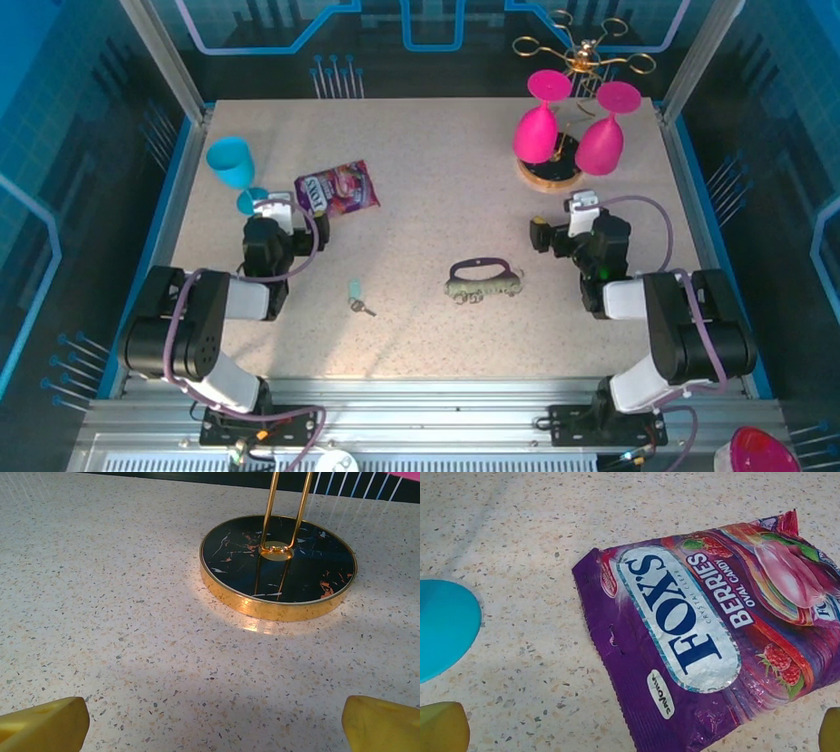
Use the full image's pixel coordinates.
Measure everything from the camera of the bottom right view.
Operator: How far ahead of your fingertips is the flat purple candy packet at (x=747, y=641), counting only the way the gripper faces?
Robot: roughly 73 mm
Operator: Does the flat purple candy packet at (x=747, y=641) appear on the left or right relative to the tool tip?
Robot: right
